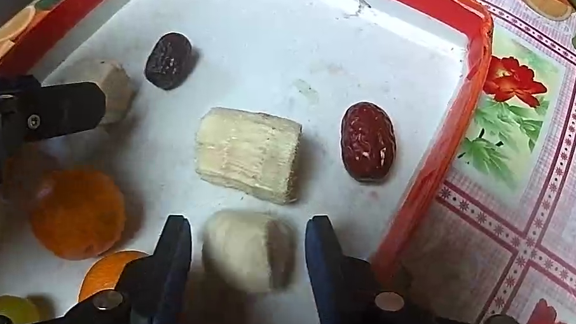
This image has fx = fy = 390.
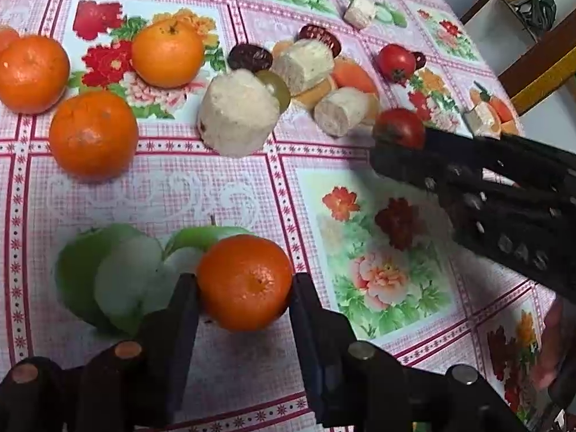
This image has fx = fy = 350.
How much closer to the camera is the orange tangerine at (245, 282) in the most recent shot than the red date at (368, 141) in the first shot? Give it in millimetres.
32
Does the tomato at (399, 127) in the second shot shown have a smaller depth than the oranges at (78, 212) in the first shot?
No
